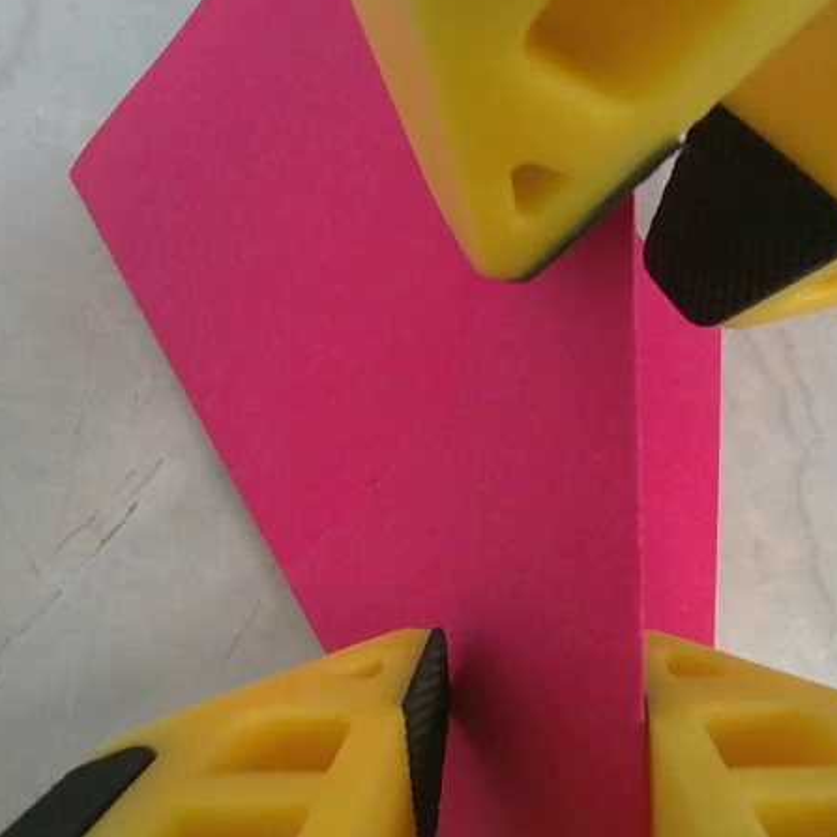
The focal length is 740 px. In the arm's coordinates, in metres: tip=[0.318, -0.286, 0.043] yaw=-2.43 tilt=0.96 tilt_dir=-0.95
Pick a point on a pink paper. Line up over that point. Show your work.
Pink paper: pixel (457, 450)
Going straight down, the gripper lands at: (525, 670)
Error right in the image ~ -0.010 m
Error up in the image ~ 0.026 m
Image right, in the arm's axes = (cos(yaw), sin(yaw)) = (cos(-2.43), sin(-2.43)) = (-0.757, -0.653)
Image up, in the arm's axes = (-sin(yaw), cos(yaw)) = (0.653, -0.757)
Move = error right * image right + error up * image up = -0.010 * (-0.757, -0.653) + 0.026 * (0.653, -0.757) = (0.025, -0.013) m
Goal = tip + move = (0.318, -0.286) + (0.025, -0.013) = (0.343, -0.299) m
Distance to move = sqrt(0.025**2 + (-0.013)**2) = 0.028 m
Lined up before the move (within 0.02 m)? 0.028 >= 0.02, so no
